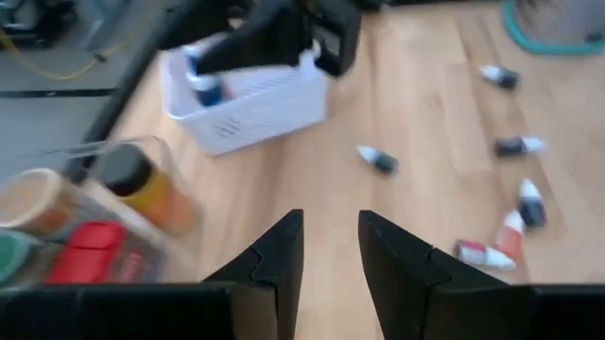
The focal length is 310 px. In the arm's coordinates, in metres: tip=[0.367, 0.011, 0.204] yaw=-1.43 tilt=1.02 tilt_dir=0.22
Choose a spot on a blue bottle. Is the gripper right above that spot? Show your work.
Blue bottle: pixel (204, 87)
Spot straight below the gripper: (347, 337)
Offset right in the image ≈ -0.141 m
Offset up in the image ≈ 0.241 m
Image right, in the arm's axes = (cos(yaw), sin(yaw)) = (cos(-1.43), sin(-1.43)) = (0.140, -0.990)
Image up, in the arm's axes = (-sin(yaw), cos(yaw)) = (0.990, 0.140)
Move = offset right · image right + offset up · image up = -0.141 · (0.140, -0.990) + 0.241 · (0.990, 0.140) = (0.219, 0.173) m
New position = tip + move = (0.367, 0.011) + (0.219, 0.173) = (0.586, 0.184) m
Length of the move = √(0.219² + 0.173²) = 0.279 m
Lined up (within 0.02 m)? 0.279 ≥ 0.02, so no
